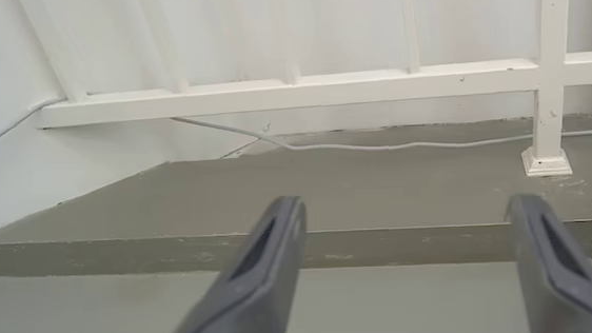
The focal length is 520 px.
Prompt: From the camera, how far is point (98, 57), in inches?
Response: About 39.4 inches

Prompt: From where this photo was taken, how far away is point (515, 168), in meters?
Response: About 0.823 meters

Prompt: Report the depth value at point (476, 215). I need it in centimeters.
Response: About 74.1 centimeters

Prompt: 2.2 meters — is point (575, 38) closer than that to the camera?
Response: Yes

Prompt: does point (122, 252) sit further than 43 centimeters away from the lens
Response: Yes

